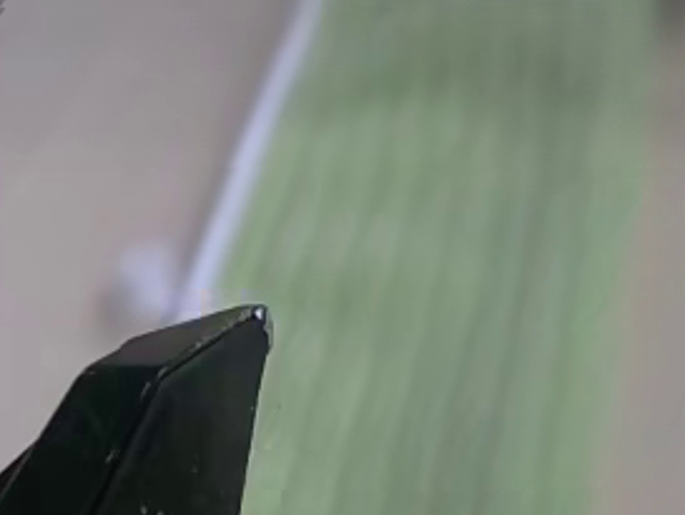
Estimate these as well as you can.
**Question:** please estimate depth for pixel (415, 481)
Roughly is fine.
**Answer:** About 0.22 m

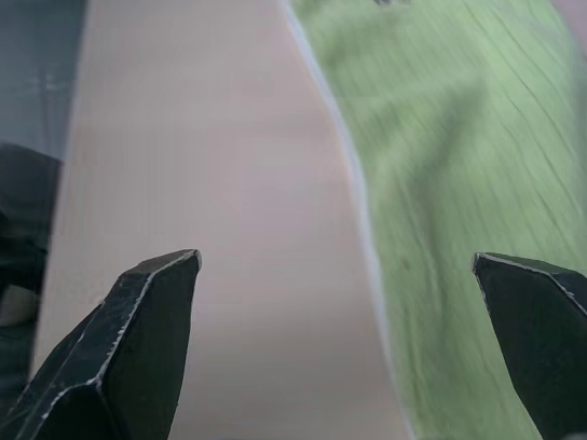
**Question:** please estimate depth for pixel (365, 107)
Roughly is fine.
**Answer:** About 0.28 m

